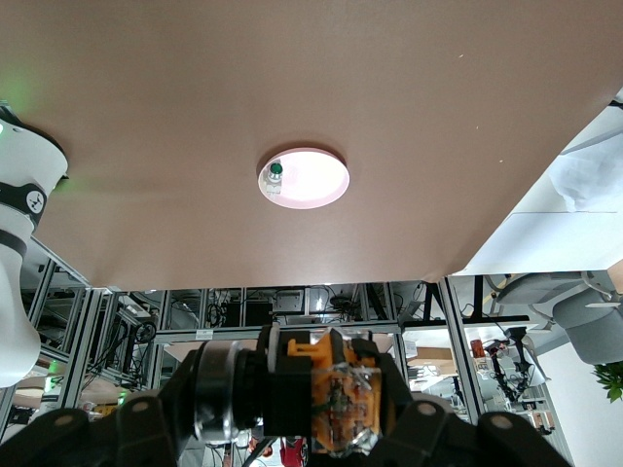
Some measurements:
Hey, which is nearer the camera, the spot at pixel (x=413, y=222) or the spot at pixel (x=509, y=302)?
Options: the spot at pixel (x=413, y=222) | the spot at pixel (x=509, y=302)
the spot at pixel (x=413, y=222)

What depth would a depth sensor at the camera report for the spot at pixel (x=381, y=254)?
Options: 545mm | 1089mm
1089mm

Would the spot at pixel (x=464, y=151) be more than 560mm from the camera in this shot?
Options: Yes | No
Yes

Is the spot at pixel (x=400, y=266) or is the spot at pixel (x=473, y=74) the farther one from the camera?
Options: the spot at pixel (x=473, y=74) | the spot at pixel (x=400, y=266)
the spot at pixel (x=400, y=266)

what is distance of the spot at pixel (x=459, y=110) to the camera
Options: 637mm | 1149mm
637mm

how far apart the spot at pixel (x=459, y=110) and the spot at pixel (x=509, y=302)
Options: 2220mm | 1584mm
2220mm

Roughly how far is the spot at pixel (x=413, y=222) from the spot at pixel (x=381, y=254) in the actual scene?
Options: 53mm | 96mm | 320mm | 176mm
176mm

